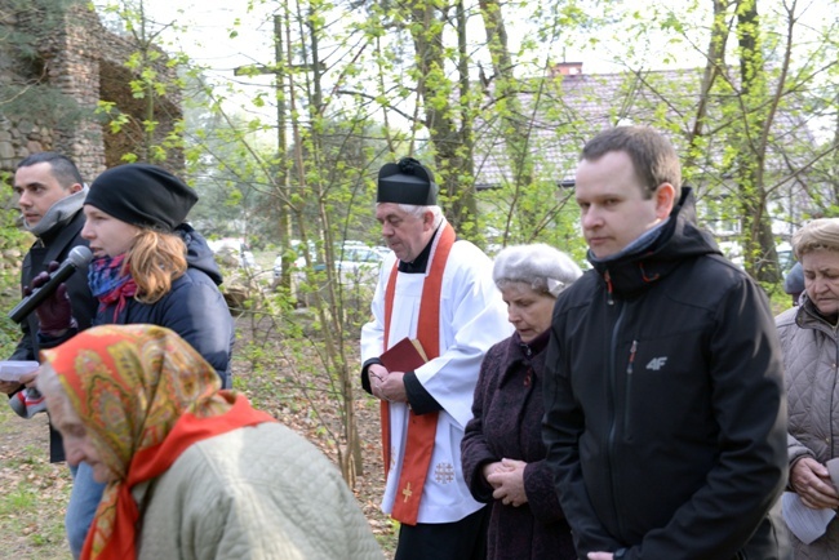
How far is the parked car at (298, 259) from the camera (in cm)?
667.6
